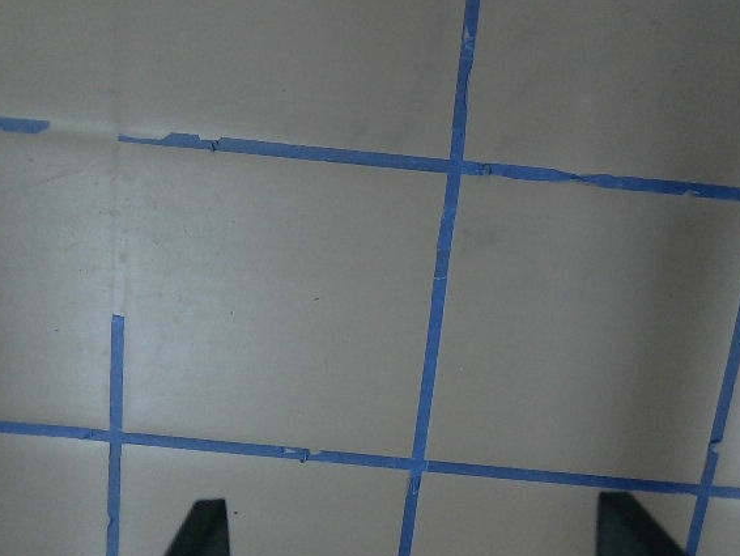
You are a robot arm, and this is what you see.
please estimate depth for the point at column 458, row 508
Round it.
50 centimeters, roughly.

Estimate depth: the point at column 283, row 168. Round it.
About 45 centimeters.

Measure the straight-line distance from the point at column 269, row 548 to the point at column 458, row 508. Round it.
Best guess: 16 centimeters.

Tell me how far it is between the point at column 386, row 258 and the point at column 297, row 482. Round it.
That's roughly 20 centimeters.

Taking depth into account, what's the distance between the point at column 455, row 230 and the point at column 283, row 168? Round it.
My estimate is 14 centimeters.

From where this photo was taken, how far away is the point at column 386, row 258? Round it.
Maybe 47 centimeters.

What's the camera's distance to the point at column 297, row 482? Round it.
Looks like 50 centimeters.

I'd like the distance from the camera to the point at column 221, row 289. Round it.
That's 47 centimeters.

